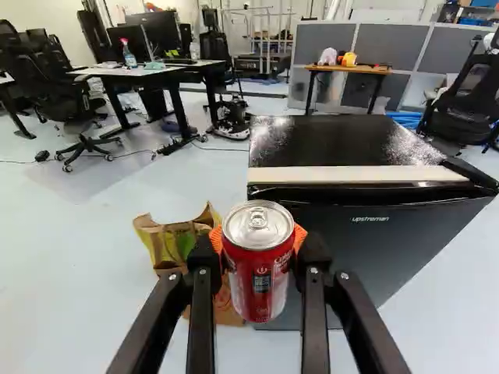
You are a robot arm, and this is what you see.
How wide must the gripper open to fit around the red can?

1.9 inches

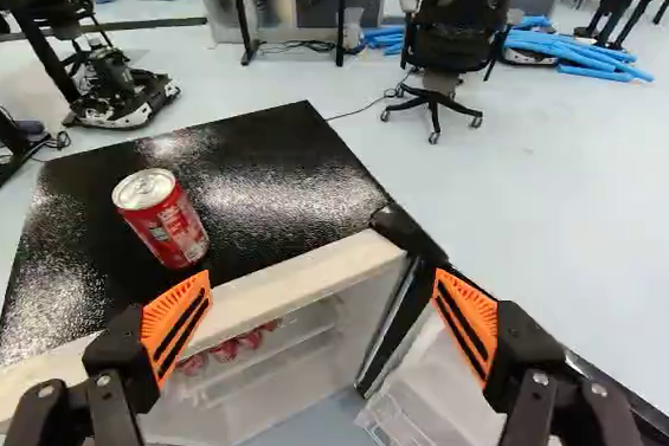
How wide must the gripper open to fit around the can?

2.3 inches

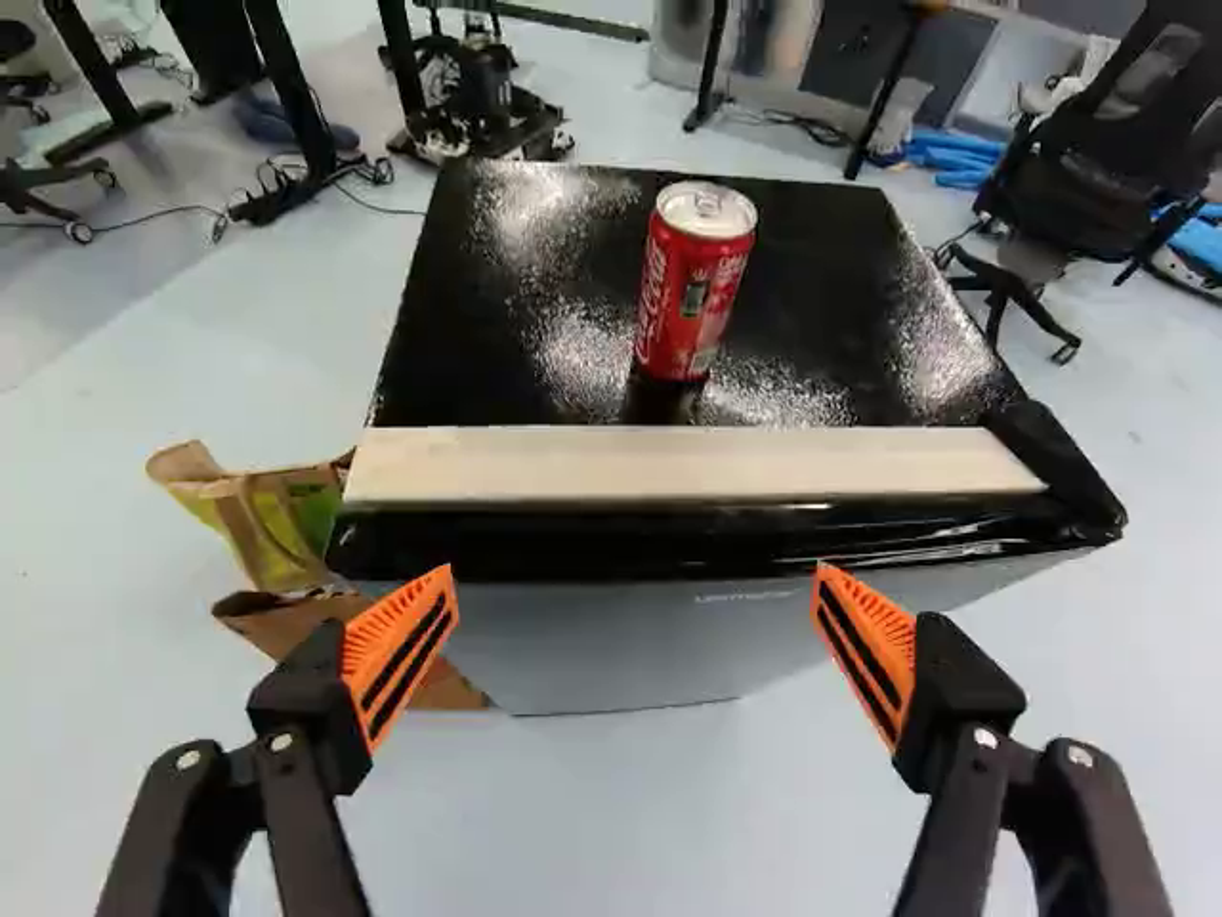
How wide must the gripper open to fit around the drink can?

2.3 inches

